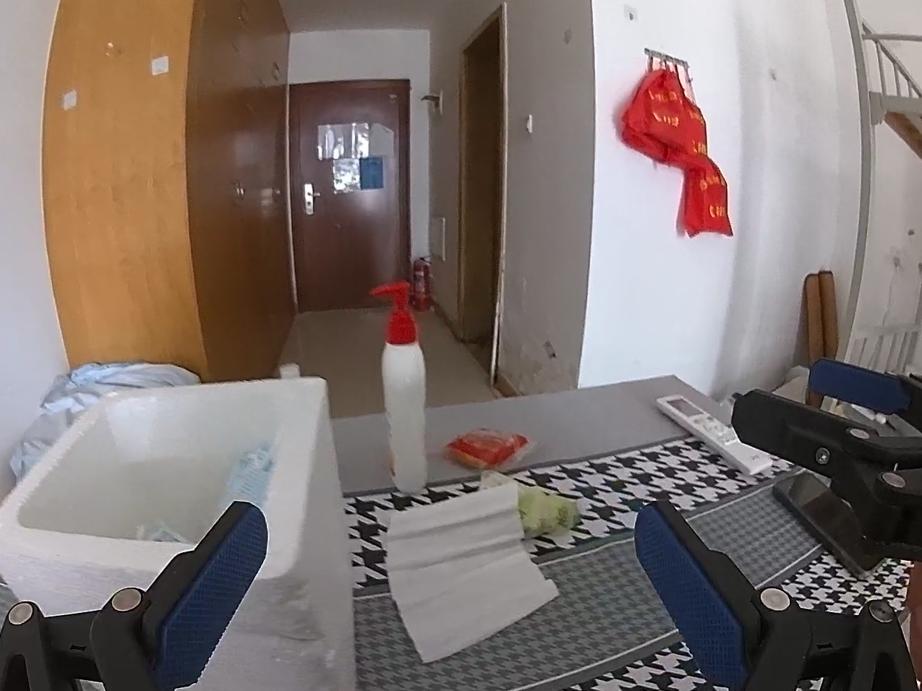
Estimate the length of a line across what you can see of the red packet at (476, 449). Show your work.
True size ≈ 8.6 cm
Endpoints: (444, 449), (524, 449)
Size in pixels = 524 - 444 = 80 px
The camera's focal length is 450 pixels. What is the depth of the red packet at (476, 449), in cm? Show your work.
Distance from the camera = focal length * true size / size in pixels = 450 * 8.6 / 80 = 48.4 cm
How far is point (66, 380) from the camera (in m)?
1.118
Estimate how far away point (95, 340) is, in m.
1.179
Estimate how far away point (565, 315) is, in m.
1.584
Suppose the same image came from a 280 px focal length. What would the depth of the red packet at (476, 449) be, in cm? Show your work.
Distance from the camera = focal length * true size / size in pixels = 280 * 8.6 / 80 = 30.1 cm
